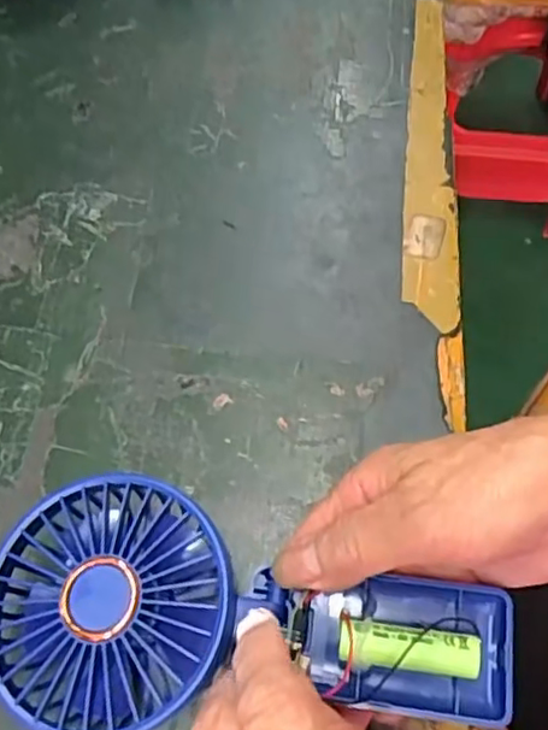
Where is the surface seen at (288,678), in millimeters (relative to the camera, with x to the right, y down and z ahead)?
(4, 88, 206)

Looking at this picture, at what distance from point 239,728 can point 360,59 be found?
376mm

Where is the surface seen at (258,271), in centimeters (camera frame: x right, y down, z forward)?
(-0.8, -4.8, 36.5)

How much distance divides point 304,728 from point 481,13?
915 mm

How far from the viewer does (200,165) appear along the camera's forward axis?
1.310 ft

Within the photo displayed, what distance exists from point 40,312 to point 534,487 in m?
0.25

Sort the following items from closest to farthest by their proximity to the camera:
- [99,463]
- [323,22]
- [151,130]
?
[99,463]
[151,130]
[323,22]

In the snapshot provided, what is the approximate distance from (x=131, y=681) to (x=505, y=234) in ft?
3.58

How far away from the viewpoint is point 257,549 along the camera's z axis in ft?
0.99

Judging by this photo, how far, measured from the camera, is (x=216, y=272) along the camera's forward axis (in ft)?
1.20

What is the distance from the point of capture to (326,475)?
0.32 m

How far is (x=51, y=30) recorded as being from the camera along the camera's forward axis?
1.495 feet

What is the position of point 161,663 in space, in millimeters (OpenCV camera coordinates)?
(-37, 99, 245)

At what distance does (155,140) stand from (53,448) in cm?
18.7

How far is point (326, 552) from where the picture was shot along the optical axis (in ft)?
0.83

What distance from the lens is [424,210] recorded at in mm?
379

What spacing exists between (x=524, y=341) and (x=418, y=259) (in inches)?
36.46

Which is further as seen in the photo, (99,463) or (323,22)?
(323,22)

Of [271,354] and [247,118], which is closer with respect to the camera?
[271,354]

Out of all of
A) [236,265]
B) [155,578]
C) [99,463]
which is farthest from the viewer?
[236,265]

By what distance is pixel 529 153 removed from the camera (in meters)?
1.06

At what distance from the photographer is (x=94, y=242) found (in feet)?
1.24

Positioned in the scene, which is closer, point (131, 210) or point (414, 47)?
point (131, 210)
